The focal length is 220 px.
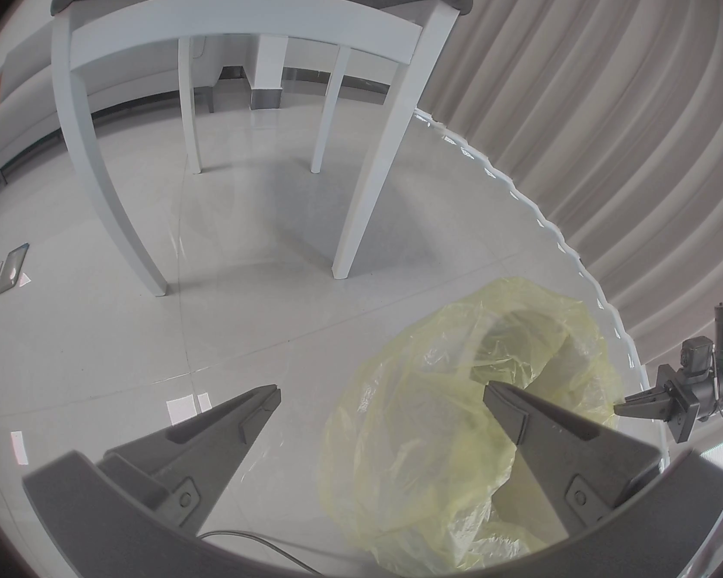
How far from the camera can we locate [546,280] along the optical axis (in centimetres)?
67.6

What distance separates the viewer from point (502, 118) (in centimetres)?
98.7

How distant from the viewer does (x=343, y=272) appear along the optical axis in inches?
16.70

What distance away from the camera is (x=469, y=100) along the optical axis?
1071 millimetres

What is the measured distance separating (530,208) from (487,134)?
0.553m

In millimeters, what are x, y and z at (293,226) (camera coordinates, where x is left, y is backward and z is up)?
(153, -476, 137)

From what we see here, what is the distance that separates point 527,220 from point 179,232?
4.420 feet

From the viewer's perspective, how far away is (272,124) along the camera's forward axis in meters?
0.727

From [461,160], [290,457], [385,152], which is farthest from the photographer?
[461,160]

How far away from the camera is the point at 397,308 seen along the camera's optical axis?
0.440 metres

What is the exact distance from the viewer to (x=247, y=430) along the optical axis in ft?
0.237

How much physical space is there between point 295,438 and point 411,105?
1.429 ft

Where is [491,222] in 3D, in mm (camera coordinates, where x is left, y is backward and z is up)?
(-502, -762, 253)

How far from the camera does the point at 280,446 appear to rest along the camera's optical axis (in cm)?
26.6

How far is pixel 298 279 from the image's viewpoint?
41.4cm

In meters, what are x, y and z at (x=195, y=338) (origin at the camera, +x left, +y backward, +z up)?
(0.265, -0.307, -0.081)

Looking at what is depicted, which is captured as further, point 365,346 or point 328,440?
point 365,346

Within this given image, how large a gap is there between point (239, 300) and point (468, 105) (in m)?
1.702

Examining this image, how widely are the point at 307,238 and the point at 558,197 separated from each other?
129.7 cm

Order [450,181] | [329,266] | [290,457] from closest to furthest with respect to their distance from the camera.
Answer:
1. [290,457]
2. [329,266]
3. [450,181]

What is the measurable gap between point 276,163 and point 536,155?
1.310 metres

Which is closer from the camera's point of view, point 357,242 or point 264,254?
point 357,242
